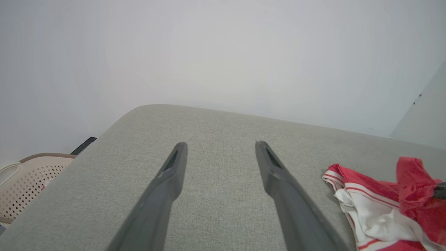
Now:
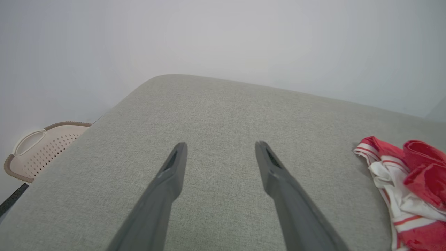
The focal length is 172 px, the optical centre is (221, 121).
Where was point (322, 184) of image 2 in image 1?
hidden
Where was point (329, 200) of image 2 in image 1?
hidden
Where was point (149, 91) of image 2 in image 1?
[131, 124]
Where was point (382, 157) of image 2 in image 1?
[346, 184]
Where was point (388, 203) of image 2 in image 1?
[353, 228]
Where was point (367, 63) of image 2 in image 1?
[334, 90]
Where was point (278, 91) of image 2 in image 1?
[255, 120]
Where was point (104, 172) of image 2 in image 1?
[84, 214]
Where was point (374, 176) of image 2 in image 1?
[340, 202]
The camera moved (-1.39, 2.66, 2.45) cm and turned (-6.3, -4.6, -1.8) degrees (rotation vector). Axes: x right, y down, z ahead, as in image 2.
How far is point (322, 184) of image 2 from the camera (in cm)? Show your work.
Match in image 1: hidden, so can't triangulate
Depth by eye ≈ 23.3 cm
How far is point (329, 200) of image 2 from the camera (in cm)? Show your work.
Match in image 1: hidden, so can't triangulate
Depth by eye ≈ 21.7 cm
